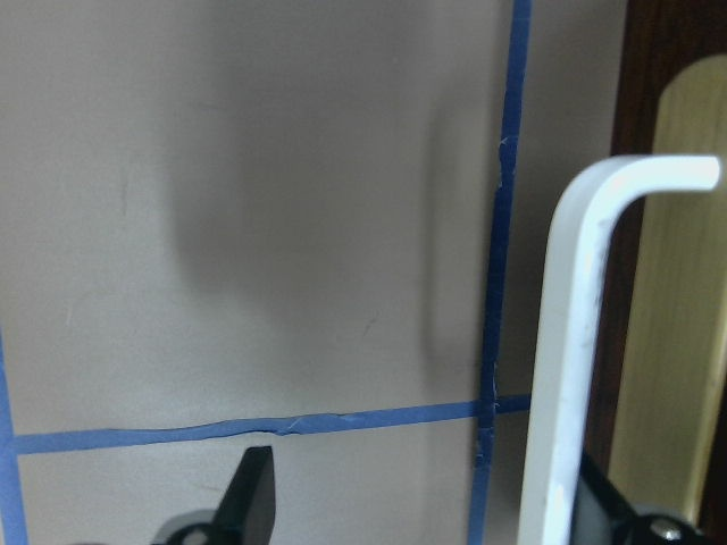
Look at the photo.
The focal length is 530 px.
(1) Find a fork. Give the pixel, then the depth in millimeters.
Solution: This photo doesn't show any fork.
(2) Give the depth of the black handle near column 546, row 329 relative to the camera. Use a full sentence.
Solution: I can't spot any black handle.
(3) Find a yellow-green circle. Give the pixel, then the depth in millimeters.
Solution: This image doesn't seem to have a yellow-green circle in it.
